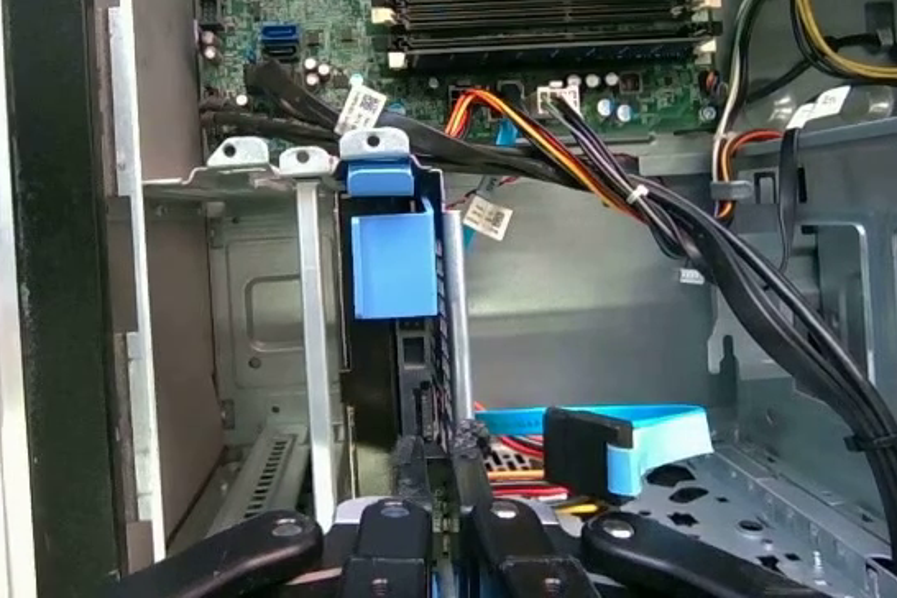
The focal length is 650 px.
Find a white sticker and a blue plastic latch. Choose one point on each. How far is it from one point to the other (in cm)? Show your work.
White sticker: pixel (490, 219), depth ≈ 26.5 cm
Blue plastic latch: pixel (391, 245), depth ≈ 16.4 cm
Gap across the image ≈ 4.0 cm
Depth gap = 26.5 − 16.4 = 10.1 cm
Straight-line distance = √(gap across the image² + depth gap²) = √(4.0² + 10.1²) = 10.9 cm
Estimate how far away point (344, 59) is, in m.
0.302
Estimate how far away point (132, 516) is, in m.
0.149
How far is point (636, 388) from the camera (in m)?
0.325
